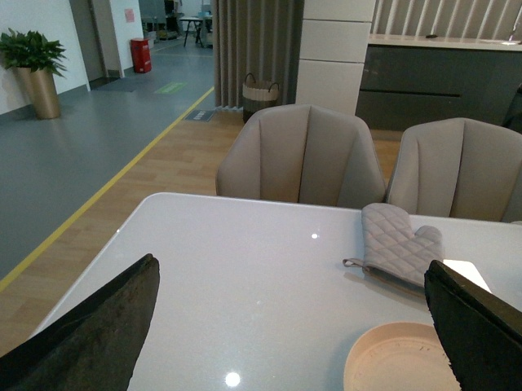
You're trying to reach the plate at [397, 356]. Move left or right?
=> Right.
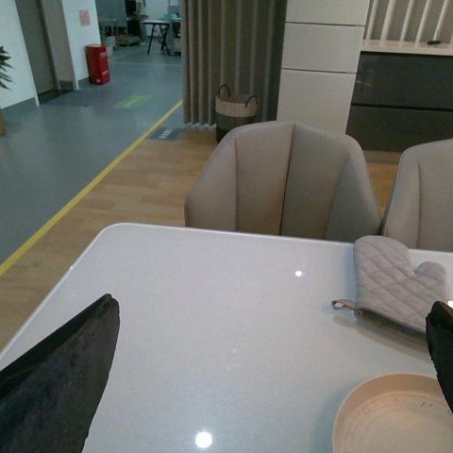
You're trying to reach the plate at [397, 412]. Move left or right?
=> Right.
